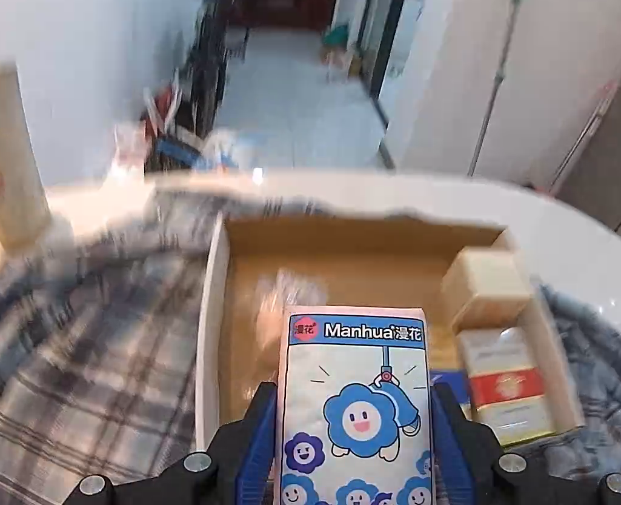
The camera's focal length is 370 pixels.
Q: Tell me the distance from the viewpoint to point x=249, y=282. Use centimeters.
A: 28.0 centimeters
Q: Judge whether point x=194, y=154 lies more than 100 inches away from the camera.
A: no
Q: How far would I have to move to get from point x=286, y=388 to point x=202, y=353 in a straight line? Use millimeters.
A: 105 millimeters
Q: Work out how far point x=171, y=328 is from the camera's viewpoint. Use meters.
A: 0.251 meters
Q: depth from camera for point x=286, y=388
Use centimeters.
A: 10.7 centimeters
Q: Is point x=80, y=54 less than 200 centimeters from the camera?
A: yes
